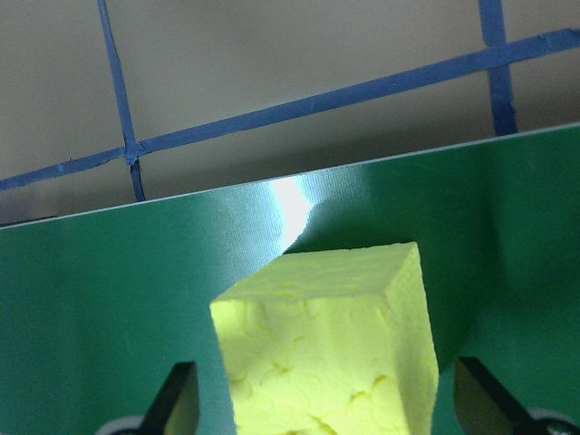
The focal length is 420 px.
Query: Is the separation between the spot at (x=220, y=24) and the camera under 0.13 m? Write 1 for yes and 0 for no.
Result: 0
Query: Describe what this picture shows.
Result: A yellow-green block with small curved markings sits on a dark green surface between two dark gripper fingertips, with a pale area crossed by blue lines behind it.
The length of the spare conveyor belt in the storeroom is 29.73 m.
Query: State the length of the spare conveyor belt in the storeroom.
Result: 29.73 m
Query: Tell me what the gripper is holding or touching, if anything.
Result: Nothing, as far as can be seen
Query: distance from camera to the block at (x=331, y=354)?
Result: 0.120 m
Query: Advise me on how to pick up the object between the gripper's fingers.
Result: Center the fingers on two opposite sides and close them gently, in case the material is soft.
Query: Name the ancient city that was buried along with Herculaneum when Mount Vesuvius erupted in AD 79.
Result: The city was Pompeii.
